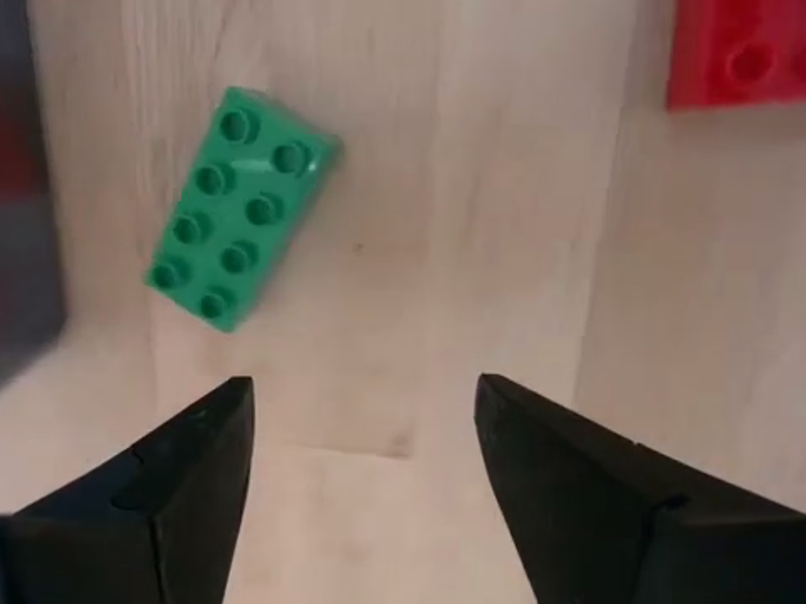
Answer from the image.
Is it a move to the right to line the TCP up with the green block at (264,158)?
no
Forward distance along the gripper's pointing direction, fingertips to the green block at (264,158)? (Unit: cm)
about 5.0 cm
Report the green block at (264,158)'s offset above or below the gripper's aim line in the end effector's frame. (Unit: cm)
up by 4.3 cm
